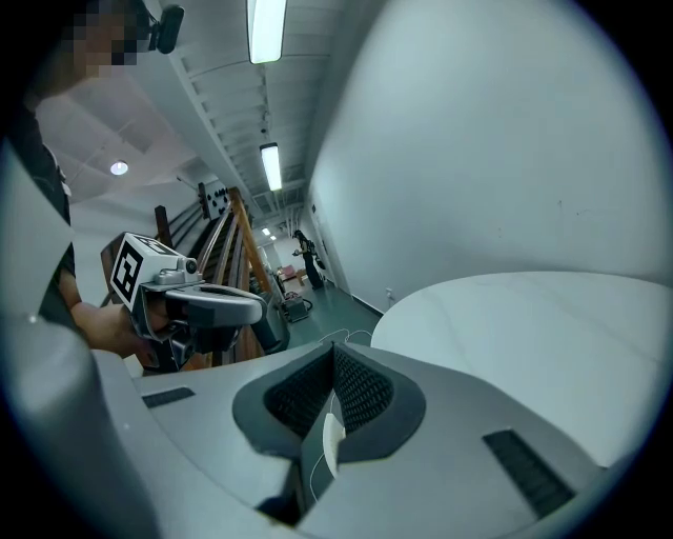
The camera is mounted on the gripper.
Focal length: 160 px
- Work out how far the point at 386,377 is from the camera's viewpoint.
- Estimated at 0.07 m.
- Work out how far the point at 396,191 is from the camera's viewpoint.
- Depth: 0.92 m.
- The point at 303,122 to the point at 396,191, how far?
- Best guess: 1.62 m.
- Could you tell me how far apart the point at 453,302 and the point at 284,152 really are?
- Somewhere around 2.68 m.
